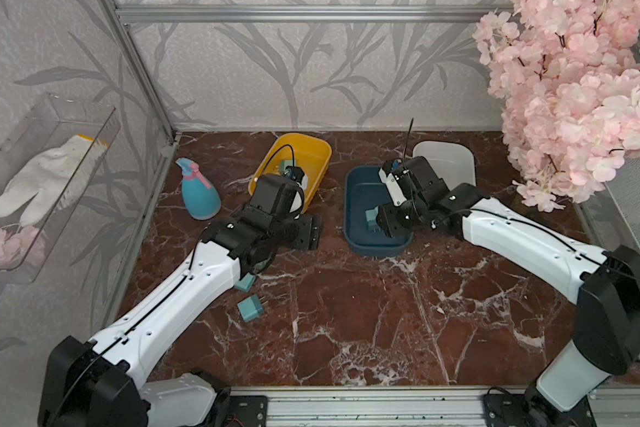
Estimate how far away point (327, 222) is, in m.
1.03
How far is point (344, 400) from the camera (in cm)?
78.5
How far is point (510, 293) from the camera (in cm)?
91.1
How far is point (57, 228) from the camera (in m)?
0.64
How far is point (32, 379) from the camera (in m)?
0.74
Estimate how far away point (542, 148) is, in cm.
62.4
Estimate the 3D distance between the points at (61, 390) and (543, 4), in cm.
76.6
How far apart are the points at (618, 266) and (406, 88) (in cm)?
77.2
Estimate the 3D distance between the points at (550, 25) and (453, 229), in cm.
33.7
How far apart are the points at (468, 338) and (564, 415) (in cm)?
23.9
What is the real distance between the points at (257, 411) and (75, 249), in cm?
50.6
